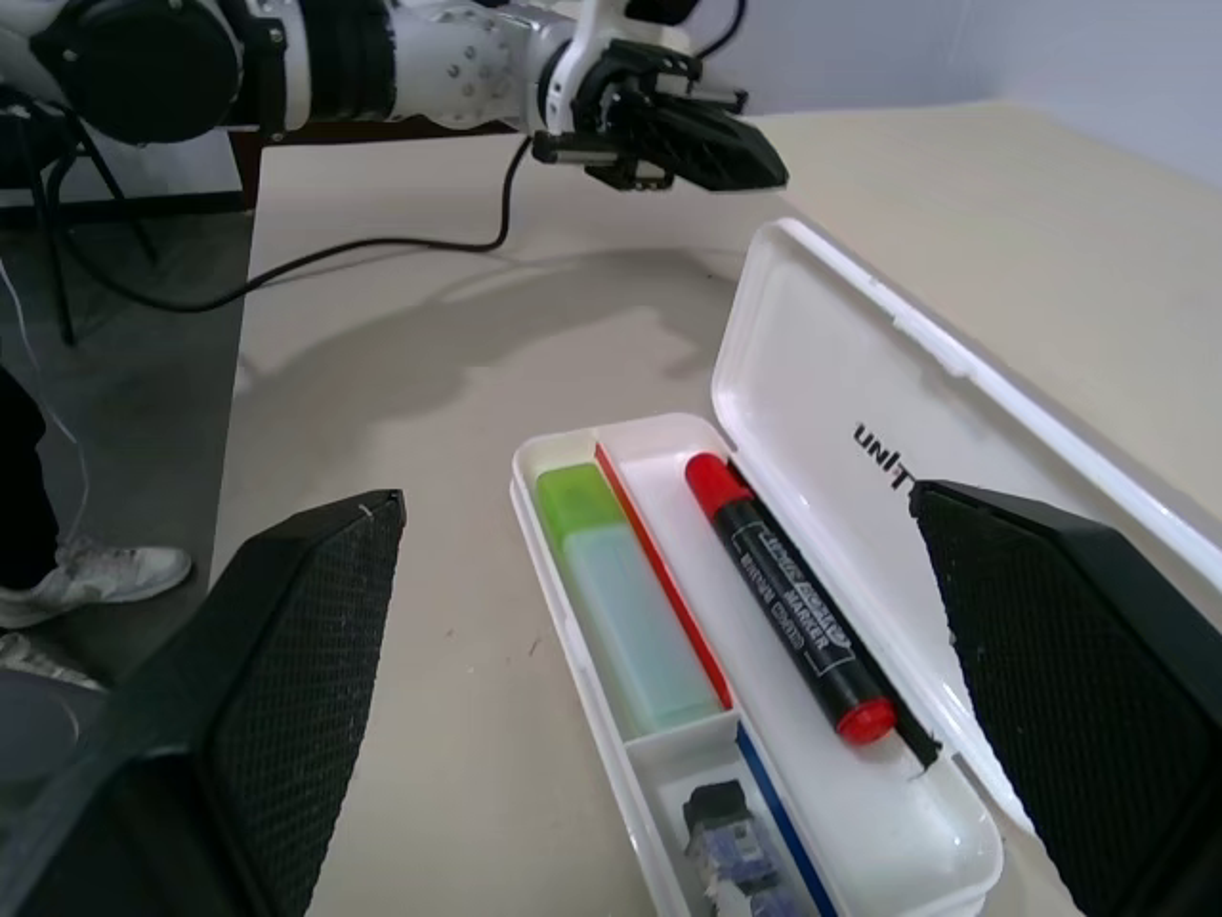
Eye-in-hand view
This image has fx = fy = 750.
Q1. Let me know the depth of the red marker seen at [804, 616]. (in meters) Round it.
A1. 0.25 meters

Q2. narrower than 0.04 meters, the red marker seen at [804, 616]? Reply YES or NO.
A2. YES

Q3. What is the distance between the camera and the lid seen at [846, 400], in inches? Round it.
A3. 10 inches

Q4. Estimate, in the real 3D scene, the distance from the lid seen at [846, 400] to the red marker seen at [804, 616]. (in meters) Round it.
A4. 0.07 meters

